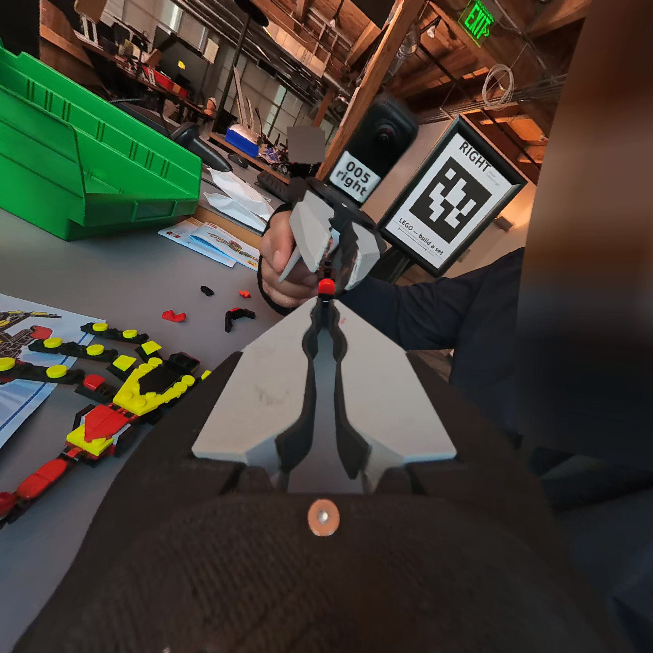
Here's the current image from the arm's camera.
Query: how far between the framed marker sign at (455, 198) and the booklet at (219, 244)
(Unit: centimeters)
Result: about 61.1 cm
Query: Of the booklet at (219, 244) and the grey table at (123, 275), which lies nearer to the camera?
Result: the grey table
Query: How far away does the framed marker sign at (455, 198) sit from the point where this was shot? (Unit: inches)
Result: about 27.9 in
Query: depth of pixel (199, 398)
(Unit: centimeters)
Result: about 7.8 cm
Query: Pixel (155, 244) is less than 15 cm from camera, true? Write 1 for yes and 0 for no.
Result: 0
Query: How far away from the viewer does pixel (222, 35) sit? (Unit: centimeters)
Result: about 493.0 cm
